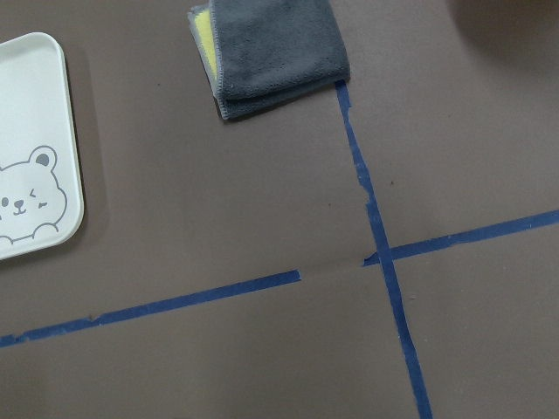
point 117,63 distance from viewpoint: 0.404 m
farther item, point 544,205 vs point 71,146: Point 71,146
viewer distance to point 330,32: 0.356 m
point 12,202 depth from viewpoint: 0.397 m
